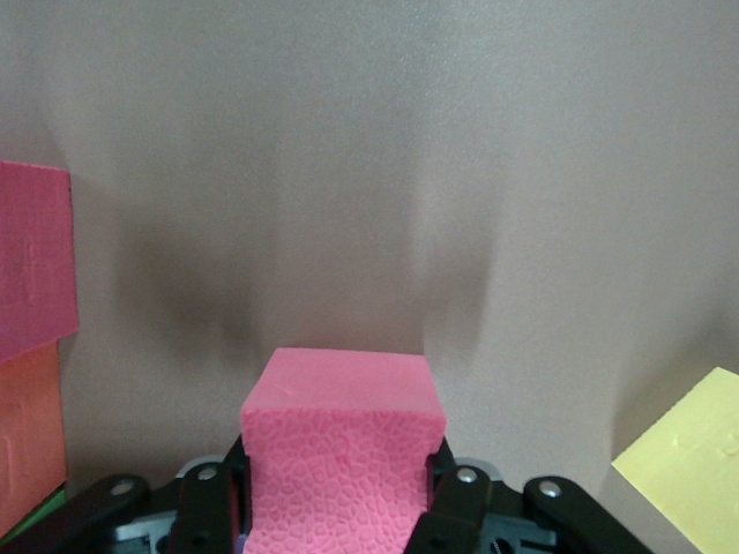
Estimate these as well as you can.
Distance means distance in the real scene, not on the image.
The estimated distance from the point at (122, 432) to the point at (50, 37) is 5.9 in.
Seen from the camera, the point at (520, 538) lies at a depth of 4.1 in.
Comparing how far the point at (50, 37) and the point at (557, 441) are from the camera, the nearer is the point at (50, 37).
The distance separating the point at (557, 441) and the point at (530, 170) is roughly 4.4 in.
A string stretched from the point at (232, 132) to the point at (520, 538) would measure 6.1 in.
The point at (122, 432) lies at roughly 7.1 in from the camera.
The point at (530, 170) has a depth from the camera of 6.7 in.
